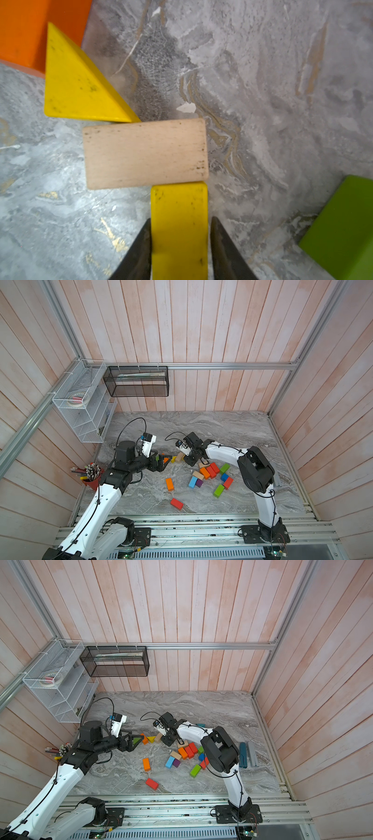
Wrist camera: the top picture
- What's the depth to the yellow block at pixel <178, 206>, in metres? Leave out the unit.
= 0.076
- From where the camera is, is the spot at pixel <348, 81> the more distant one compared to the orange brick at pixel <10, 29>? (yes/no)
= Yes
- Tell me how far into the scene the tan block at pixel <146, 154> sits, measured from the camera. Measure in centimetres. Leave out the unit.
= 7.6
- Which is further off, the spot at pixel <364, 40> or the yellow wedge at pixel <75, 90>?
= spot at pixel <364, 40>
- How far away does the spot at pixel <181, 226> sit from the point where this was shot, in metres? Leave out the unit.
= 0.076
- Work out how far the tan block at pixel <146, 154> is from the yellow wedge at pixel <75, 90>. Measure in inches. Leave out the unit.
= 1.7
